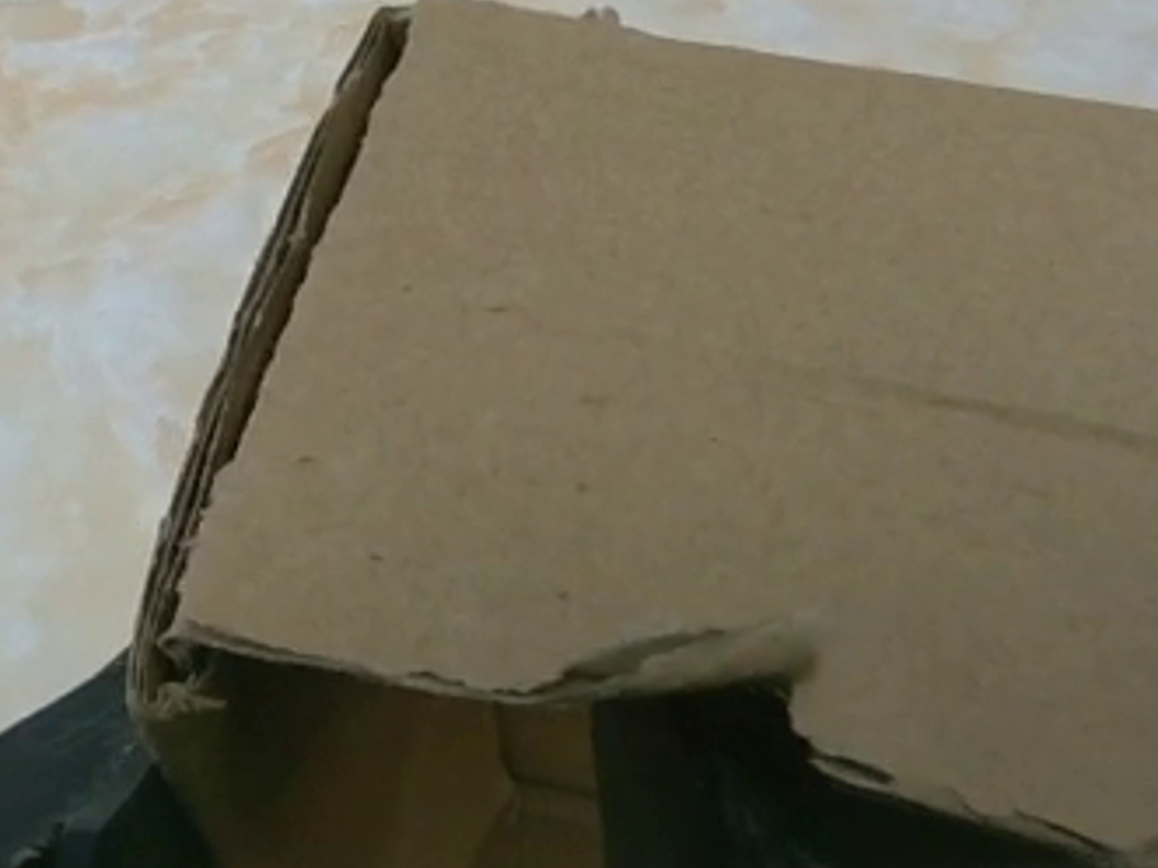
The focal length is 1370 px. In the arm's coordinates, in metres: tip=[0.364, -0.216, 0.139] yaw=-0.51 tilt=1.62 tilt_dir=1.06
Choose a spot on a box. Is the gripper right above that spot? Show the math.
Box: pixel (1051, 439)
Going straight down, the gripper lands at: (421, 601)
Error right in the picture ≈ 0.051 m
Error up in the picture ≈ -0.015 m, ignoring height (the point only appears above the landing spot because of the viewpoint)
Picture right, in the arm's axes = (cos(yaw), sin(yaw)) = (cos(-0.51), sin(-0.51)) = (0.873, -0.488)
Picture up, in the arm's axes = (-sin(yaw), cos(yaw)) = (0.488, 0.873)
Move = error right × picture right + error up × picture up = 0.051 × (0.873, -0.488) + (-0.015) × (0.488, 0.873) = (0.037, -0.038) m
Target = tip + move = (0.364, -0.216) + (0.037, -0.038) = (0.401, -0.254) m
Length of the move = √(0.037² + (-0.038)²) = 0.053 m
Lined up (within 0.02 m)? 0.053 ≥ 0.02, so no
